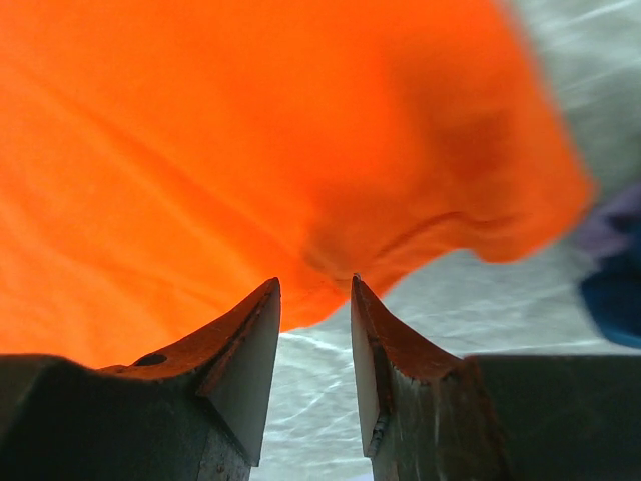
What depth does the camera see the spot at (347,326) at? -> about 8.4 in
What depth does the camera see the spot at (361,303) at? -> about 4.6 in
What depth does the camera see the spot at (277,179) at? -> about 5.7 in
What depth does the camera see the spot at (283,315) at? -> about 7.8 in
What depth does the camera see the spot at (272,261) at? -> about 6.8 in
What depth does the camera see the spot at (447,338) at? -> about 8.8 in
